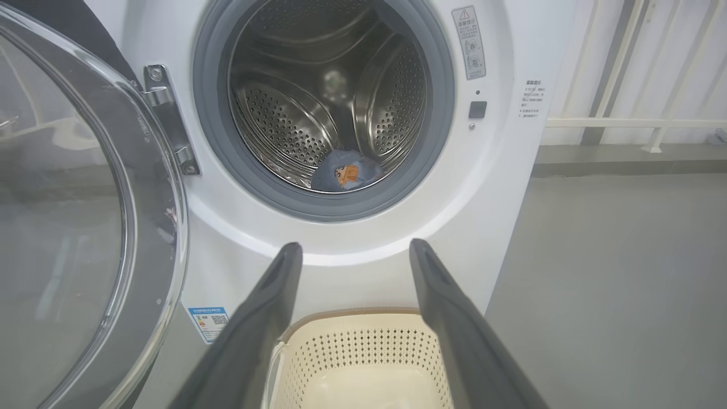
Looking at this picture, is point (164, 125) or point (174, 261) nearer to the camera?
point (174, 261)

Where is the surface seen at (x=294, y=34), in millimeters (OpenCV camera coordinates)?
(-135, -324, 539)

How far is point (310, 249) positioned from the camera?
448 millimetres

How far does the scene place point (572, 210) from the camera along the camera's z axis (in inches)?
36.75

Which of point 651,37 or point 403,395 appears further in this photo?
point 651,37

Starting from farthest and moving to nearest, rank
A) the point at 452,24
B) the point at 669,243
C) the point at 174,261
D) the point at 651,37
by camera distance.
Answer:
1. the point at 651,37
2. the point at 669,243
3. the point at 452,24
4. the point at 174,261

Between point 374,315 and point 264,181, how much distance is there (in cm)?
28.0

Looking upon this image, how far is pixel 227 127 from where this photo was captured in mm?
360

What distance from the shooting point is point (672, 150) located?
1.29 metres

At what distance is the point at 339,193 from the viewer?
0.45 metres

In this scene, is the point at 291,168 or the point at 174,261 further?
the point at 291,168

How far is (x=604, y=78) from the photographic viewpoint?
1.18m

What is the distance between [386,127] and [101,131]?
534mm

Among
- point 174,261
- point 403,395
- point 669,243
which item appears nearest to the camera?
point 174,261

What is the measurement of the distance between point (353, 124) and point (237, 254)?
0.39 metres

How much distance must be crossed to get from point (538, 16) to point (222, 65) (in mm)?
363

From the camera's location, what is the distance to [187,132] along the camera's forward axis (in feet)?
1.12

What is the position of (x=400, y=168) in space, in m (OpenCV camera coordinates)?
(0.056, -0.045, 0.414)

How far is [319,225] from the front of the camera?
16.99 inches

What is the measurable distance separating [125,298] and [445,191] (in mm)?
394

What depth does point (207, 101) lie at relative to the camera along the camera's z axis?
33.1 cm

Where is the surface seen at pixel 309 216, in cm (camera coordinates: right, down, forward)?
(-8.2, 2.7, 42.3)

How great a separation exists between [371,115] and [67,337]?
0.60 meters
